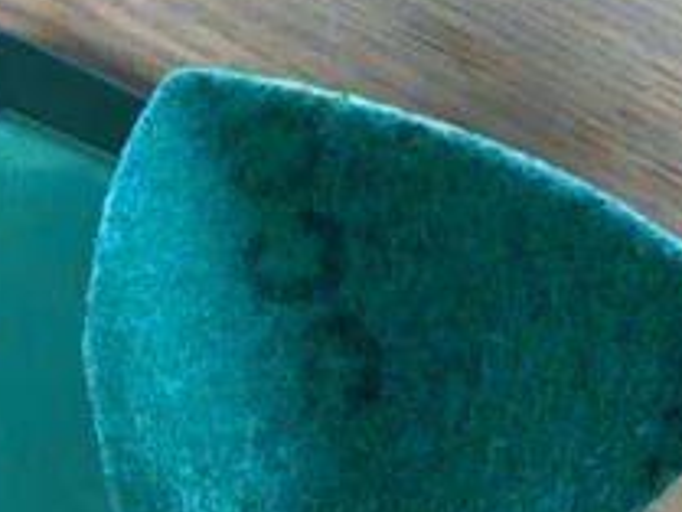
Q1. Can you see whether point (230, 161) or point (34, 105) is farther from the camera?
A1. Point (34, 105).

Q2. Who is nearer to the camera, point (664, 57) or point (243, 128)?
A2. Closer: point (243, 128)

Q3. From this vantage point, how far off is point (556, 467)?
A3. That's 0.083 m.

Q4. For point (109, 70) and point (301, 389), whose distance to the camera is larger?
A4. Point (109, 70), it's more distant.

